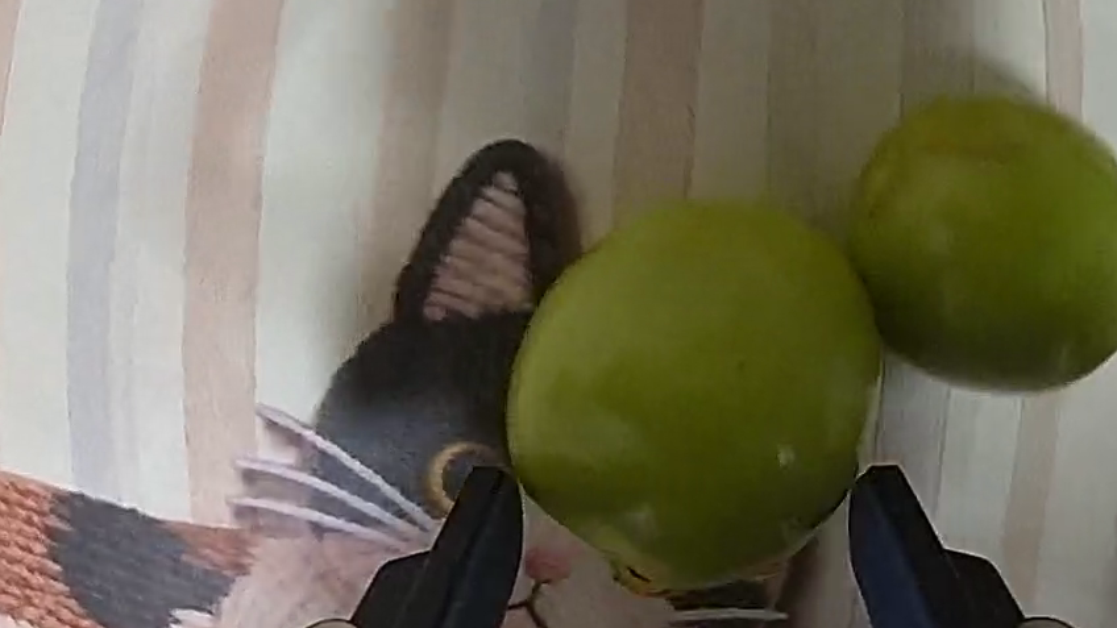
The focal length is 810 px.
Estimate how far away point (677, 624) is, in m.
0.158
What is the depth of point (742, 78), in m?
0.155
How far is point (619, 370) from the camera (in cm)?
10.8
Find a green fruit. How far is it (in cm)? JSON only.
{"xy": [700, 366], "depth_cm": 10.7}
